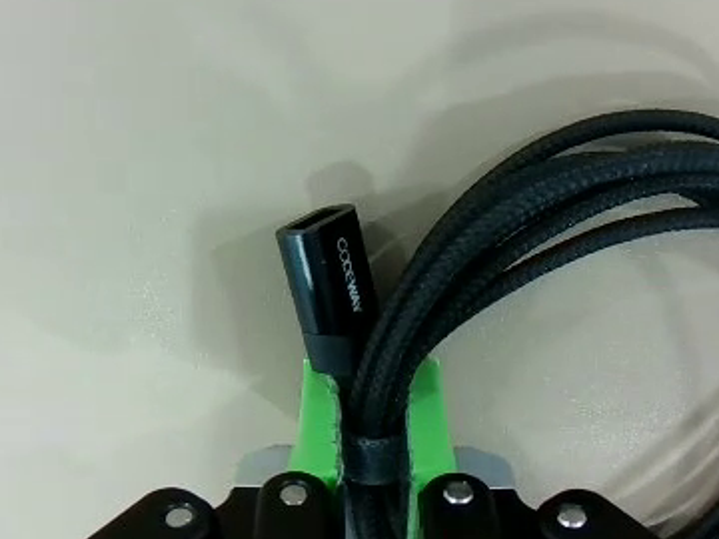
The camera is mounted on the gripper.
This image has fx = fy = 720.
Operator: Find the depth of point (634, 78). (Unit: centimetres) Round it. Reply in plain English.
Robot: Point (634, 78) has a depth from the camera of 14 centimetres.
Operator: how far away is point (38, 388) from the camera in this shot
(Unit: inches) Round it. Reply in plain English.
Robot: The range from the camera to point (38, 388) is 6 inches.
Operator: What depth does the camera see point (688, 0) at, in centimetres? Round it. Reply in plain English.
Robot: From the lens, point (688, 0) is about 13 centimetres away.
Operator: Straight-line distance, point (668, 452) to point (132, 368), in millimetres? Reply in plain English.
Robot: In the real scene, point (668, 452) and point (132, 368) are separated by 132 millimetres, point to point.
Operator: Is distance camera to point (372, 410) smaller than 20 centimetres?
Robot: yes
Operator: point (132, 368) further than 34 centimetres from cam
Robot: no
